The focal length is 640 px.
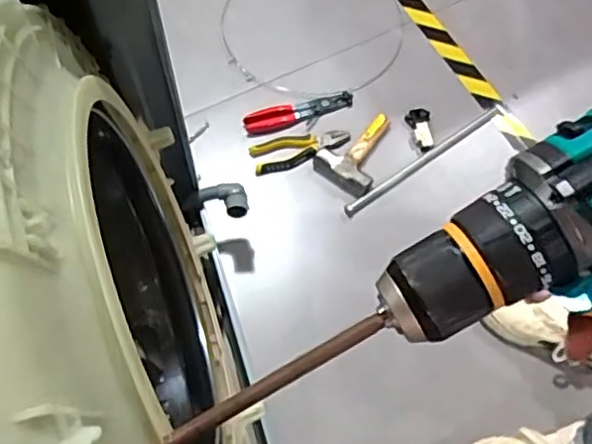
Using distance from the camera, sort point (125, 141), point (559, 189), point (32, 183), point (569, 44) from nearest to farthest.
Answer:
1. point (559, 189)
2. point (32, 183)
3. point (125, 141)
4. point (569, 44)

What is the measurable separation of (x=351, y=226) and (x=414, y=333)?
0.85 metres

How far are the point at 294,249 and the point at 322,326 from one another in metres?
0.14

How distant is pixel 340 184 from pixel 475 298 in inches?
34.79

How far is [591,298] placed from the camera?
288 mm

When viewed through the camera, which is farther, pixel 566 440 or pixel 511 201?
pixel 566 440

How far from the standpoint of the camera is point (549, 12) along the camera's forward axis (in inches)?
53.65

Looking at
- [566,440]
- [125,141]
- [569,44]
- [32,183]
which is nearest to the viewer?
[32,183]

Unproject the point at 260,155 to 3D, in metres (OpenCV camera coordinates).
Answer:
(-0.065, -0.128, 1.188)

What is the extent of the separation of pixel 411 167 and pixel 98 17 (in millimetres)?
688

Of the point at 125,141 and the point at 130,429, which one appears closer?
the point at 130,429

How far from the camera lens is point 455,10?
1.34 m

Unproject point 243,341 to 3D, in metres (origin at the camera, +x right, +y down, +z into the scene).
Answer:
(-0.082, 0.184, 1.040)

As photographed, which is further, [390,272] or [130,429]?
[130,429]

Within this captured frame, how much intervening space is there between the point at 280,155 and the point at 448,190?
1.034 ft

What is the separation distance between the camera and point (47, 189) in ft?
1.26

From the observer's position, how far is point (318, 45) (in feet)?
4.19

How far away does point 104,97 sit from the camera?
21.78 inches

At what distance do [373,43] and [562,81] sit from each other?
395mm

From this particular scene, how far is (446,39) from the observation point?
1.31 meters

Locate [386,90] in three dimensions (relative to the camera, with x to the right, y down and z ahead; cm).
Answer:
(18.0, -26.3, 124.5)

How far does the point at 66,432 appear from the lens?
0.33 meters

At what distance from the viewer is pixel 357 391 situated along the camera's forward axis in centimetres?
105.5
